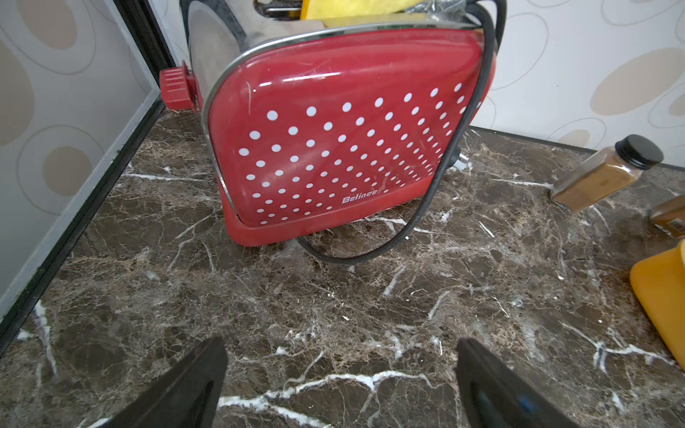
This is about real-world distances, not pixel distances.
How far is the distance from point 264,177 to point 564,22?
45.5 centimetres

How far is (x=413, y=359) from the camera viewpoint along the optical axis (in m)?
0.24

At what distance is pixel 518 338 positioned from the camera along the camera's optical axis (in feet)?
0.87

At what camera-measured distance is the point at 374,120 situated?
0.567 feet

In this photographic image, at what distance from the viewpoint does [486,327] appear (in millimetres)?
267

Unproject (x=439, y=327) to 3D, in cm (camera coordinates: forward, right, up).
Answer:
(26.0, 10.8, -11.5)

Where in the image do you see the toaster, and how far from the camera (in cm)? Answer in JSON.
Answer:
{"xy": [334, 141], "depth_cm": 17.5}

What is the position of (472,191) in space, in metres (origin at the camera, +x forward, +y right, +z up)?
(0.358, 0.198, 0.031)

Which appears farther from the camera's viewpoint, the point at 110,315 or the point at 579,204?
the point at 579,204

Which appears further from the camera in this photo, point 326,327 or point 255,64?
point 326,327

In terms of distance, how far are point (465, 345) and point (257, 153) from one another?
149 millimetres

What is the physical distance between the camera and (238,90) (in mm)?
131

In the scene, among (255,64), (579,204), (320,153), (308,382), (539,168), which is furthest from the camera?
(539,168)

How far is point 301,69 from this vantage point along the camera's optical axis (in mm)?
132

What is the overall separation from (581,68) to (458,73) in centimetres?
37.4

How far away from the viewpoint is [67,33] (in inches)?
10.92

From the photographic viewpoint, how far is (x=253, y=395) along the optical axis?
0.21 meters

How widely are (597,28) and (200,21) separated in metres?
0.50
